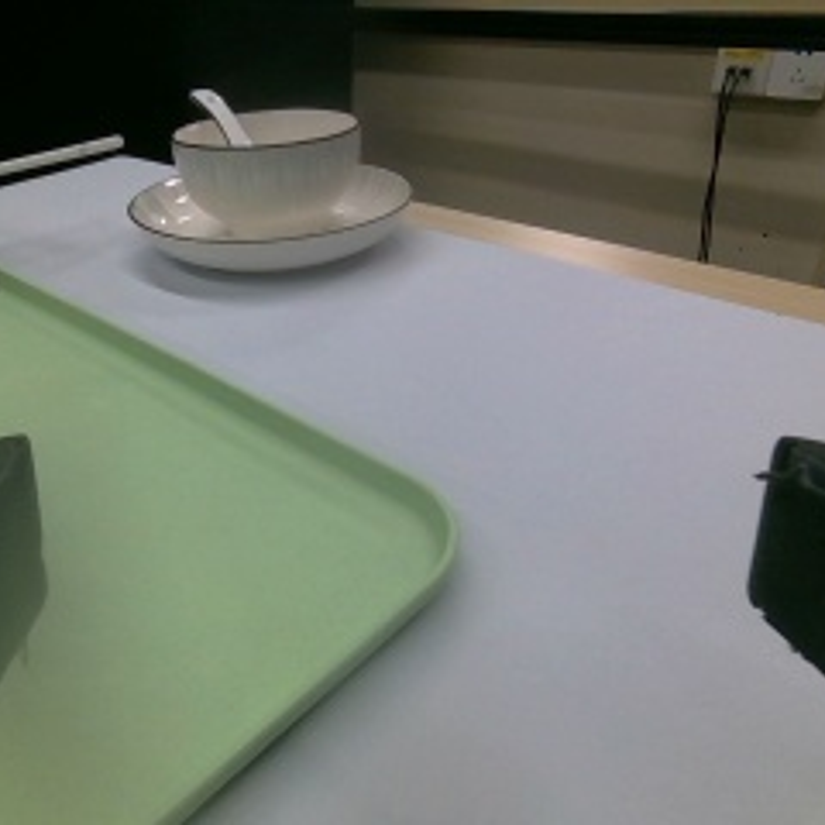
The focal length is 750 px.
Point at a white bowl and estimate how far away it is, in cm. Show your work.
Location: (273, 183)
Edges: (180, 171), (352, 171)
Apparent size = 352 − 180 = 172 px
Physical size ≈ 10.0 cm
Depth = focal length × physical size ÷ apparent size = 750 × 10.0 ÷ 172 = 43.6 cm
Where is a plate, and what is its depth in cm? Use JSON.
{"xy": [348, 238], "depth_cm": 41.8}
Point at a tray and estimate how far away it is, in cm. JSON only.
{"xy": [252, 548], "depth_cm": 23.8}
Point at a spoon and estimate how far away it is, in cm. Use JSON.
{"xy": [201, 94], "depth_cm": 49.5}
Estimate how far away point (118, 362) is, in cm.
34.3
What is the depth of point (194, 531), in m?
0.25
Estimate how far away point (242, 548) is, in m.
0.24
